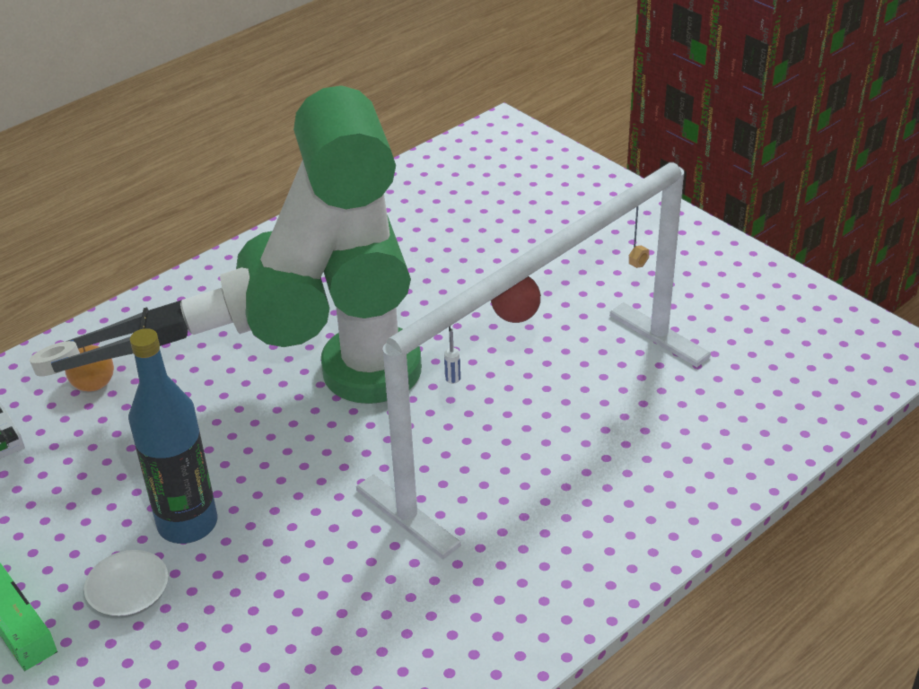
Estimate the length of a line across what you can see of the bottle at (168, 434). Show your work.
Real span ≈ 7.4 cm
Endpoints: (134, 443), (198, 428)
Apparent span = √((198 − 134)² + (443 − 428)²) = 66 px
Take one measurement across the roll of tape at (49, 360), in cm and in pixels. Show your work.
Real span ≈ 5.9 cm
Endpoints: (32, 368), (77, 349)
Apparent span = √((77 − 32)² + (368 − 349)²) = 49 px
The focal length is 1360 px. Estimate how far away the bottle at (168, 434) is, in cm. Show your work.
Distance from the camera = focal length × real span / apparent span = 1360 × 7.4 / 66 = 152.5 cm
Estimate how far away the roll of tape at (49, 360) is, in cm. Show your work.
Distance from the camera = focal length × real span / apparent span = 1360 × 5.9 / 49 = 163.8 cm
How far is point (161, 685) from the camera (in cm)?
150.6
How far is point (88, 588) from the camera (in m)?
1.591
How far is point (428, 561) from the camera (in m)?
1.630
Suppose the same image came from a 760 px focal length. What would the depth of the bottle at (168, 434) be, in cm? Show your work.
Distance from the camera = focal length × real span / apparent span = 760 × 7.4 / 66 = 85.2 cm
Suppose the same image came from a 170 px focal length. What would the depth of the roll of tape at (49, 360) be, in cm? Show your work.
Distance from the camera = focal length × real span / apparent span = 170 × 5.9 / 49 = 20.5 cm
